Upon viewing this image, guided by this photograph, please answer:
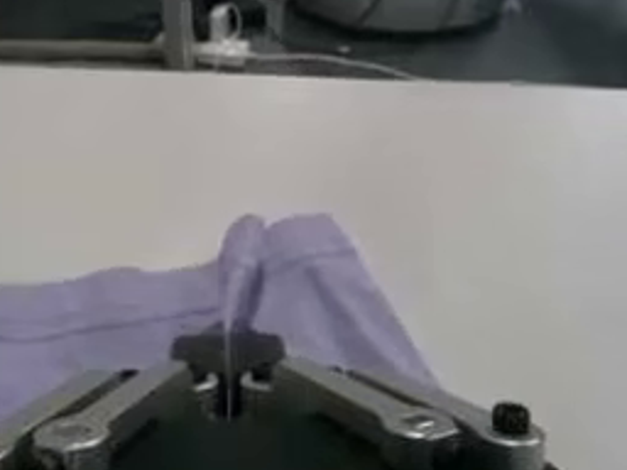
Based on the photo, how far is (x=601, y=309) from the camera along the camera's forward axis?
0.249m

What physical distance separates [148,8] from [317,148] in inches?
78.87

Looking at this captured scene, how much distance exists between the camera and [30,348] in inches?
8.94

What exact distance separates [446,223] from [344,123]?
0.219 ft

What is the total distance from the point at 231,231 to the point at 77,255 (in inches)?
1.97

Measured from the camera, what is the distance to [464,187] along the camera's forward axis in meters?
0.292

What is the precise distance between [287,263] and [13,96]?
150mm

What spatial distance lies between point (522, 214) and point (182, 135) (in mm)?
127

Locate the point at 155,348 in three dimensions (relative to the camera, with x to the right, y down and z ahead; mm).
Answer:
(-50, 35, 251)

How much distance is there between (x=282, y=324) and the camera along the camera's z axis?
0.257 metres

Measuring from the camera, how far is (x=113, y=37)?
204.1 cm

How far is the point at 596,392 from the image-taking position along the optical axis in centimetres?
22.5

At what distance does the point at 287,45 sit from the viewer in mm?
1986

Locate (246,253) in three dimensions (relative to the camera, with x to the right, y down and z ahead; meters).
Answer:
(-0.021, 0.006, 0.252)

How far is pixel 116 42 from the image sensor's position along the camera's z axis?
1.961 metres

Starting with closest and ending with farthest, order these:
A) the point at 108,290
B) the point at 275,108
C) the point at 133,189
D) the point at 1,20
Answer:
the point at 108,290 < the point at 133,189 < the point at 275,108 < the point at 1,20

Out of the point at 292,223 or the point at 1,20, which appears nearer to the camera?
the point at 292,223

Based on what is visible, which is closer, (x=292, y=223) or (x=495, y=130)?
(x=292, y=223)

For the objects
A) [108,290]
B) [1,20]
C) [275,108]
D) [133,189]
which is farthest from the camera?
[1,20]

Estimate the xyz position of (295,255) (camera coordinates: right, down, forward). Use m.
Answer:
(-0.006, 0.006, 0.256)

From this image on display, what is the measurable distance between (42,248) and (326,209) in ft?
0.312

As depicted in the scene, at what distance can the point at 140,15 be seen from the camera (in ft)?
7.034

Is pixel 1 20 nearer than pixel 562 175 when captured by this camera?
No
